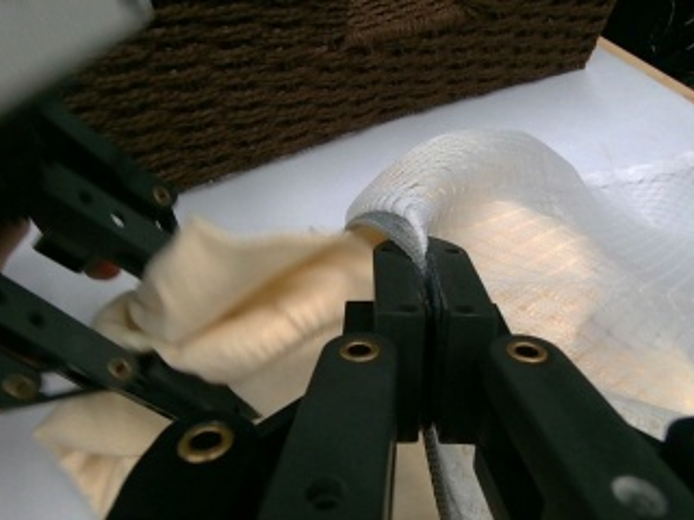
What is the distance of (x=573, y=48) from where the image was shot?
35.3cm

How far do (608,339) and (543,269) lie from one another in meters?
0.044

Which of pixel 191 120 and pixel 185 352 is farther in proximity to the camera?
pixel 191 120

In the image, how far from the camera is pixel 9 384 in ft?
0.399

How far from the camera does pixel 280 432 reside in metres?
0.064

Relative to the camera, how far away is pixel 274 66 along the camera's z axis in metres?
0.253

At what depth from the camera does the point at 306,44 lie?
25.2cm

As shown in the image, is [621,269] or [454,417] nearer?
[454,417]

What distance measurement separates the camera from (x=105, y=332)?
0.124 m

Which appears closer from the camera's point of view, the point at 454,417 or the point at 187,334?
the point at 454,417

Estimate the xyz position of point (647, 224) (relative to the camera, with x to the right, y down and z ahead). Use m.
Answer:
(0.177, -0.021, 0.265)

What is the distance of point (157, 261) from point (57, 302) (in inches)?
5.33

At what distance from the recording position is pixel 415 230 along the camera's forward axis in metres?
0.114

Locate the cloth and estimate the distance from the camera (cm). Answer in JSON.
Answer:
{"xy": [230, 302], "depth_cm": 13.6}

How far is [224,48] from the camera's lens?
0.768 feet

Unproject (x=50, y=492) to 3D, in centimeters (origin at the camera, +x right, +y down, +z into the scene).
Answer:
(-11.3, 8.9, 18.6)

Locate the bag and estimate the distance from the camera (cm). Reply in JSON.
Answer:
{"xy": [610, 261], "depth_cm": 24.3}

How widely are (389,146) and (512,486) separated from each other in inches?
10.61

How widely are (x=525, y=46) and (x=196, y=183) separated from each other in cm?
24.7
